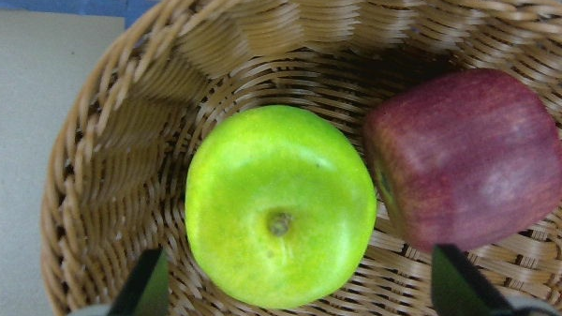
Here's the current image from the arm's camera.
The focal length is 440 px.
The Euclidean distance from the gripper fingertips to the green apple at x=282, y=200 is 2 centimeters.
